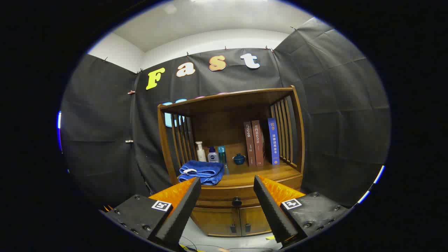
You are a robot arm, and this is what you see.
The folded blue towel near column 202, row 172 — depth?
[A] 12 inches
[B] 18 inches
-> B
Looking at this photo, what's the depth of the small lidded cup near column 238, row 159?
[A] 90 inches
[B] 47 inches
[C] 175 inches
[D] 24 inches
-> D
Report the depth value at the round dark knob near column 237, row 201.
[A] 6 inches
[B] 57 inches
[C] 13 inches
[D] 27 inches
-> C
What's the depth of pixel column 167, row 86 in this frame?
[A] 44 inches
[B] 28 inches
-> A
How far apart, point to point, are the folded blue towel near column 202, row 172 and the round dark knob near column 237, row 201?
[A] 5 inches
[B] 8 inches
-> B
